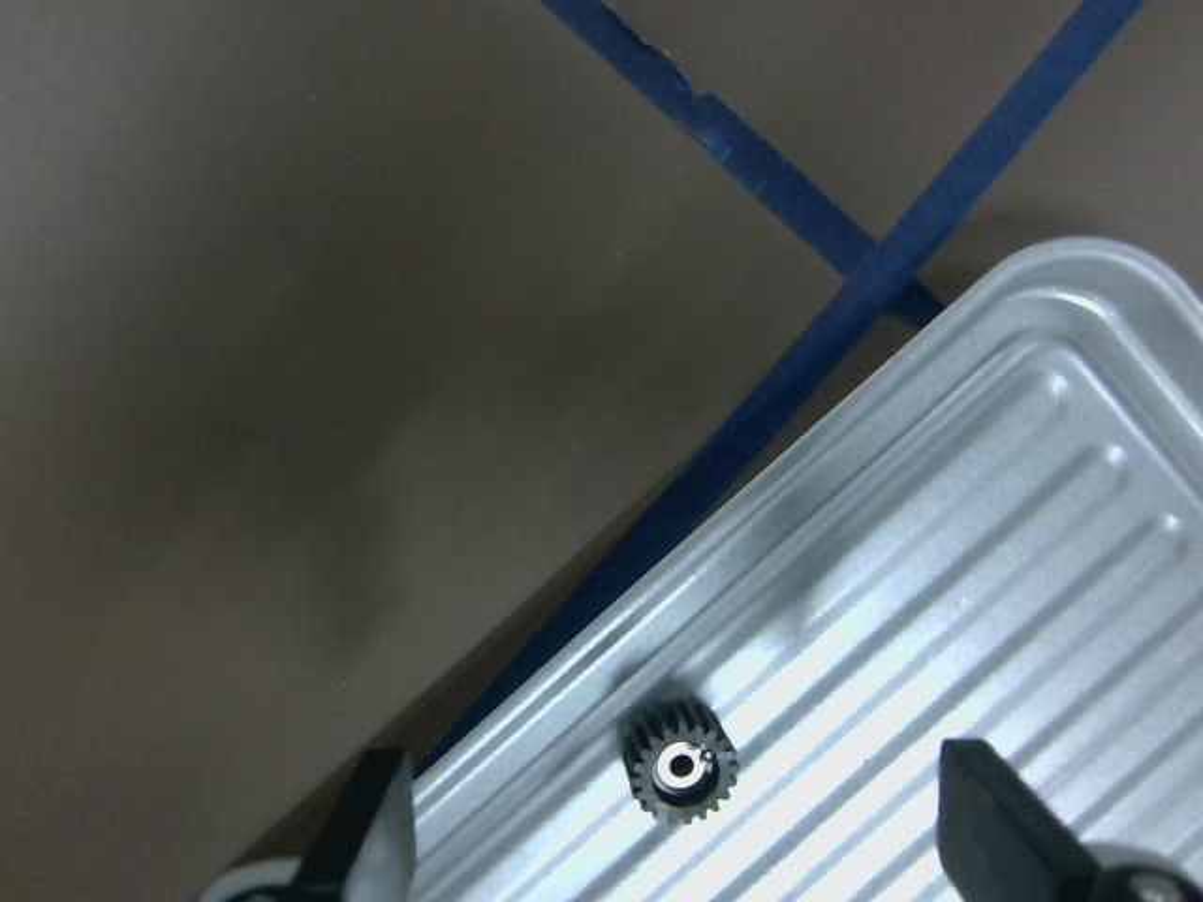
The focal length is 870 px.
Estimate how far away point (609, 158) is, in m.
0.179
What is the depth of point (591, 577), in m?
0.183
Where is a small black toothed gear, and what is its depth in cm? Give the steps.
Pixel: (679, 756)
Endpoints: (666, 701), (694, 816)
Apparent size = √((694 − 666)² + (816 − 701)²) = 118 px
Real size ≈ 2.3 cm
Distance = focal length × real size ÷ apparent size = 870 × 2.3 ÷ 118 = 17.0 cm
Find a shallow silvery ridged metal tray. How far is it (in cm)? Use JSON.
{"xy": [967, 559], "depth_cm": 18.4}
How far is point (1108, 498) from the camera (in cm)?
18.5
